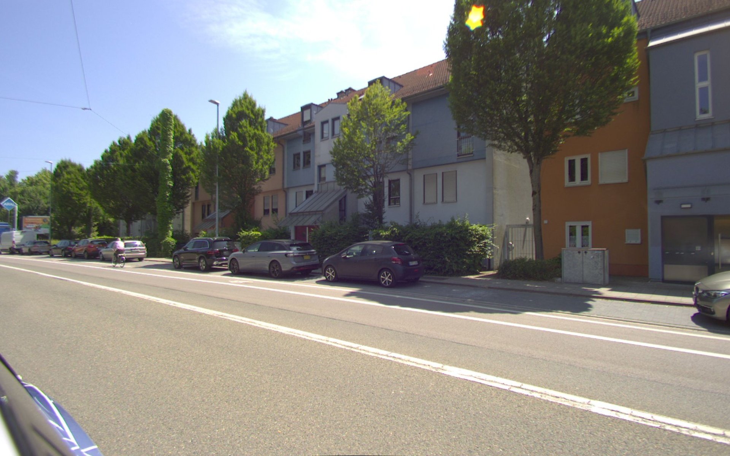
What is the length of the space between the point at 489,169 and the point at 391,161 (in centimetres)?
457

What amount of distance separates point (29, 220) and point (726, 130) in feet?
275

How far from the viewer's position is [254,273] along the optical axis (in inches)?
638

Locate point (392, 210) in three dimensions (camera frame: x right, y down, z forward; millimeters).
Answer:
(1880, -902, 21432)

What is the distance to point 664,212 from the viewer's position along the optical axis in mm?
11917

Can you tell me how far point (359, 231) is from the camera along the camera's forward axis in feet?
60.2

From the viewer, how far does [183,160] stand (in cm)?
3165

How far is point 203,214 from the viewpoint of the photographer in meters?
38.0

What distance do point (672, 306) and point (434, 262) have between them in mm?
7445

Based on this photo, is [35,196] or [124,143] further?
[35,196]

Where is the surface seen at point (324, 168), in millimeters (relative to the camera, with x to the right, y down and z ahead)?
(-2179, -3584, 23984)

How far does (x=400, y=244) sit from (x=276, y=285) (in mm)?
4518

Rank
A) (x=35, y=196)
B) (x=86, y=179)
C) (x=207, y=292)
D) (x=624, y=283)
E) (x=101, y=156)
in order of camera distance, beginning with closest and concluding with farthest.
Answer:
(x=207, y=292) < (x=624, y=283) < (x=101, y=156) < (x=86, y=179) < (x=35, y=196)

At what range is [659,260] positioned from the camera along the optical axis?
39.1ft

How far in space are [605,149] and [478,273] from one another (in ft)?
22.8

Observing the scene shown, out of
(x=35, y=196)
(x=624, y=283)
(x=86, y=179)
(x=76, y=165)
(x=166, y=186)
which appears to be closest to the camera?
(x=624, y=283)

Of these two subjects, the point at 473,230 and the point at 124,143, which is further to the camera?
the point at 124,143

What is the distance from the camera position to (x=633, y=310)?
8528mm

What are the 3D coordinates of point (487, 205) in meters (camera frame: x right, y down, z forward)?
(5.89, -0.94, 17.43)

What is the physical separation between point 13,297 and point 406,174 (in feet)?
54.5

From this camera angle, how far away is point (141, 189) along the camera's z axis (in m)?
30.4

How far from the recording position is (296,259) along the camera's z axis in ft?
50.1

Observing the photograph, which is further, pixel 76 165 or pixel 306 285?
pixel 76 165
